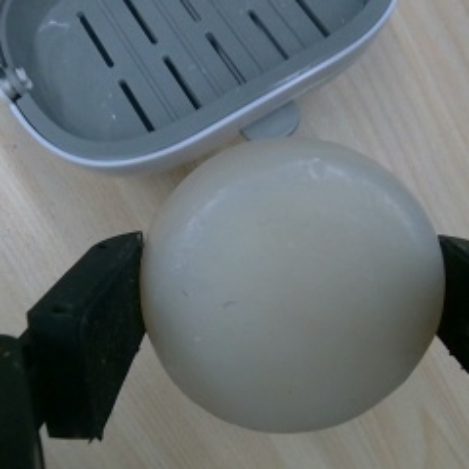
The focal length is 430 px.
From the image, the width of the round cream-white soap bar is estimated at 59 mm.
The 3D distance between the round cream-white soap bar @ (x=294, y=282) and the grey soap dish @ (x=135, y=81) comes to 105 mm.
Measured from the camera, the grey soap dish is 147 mm away.
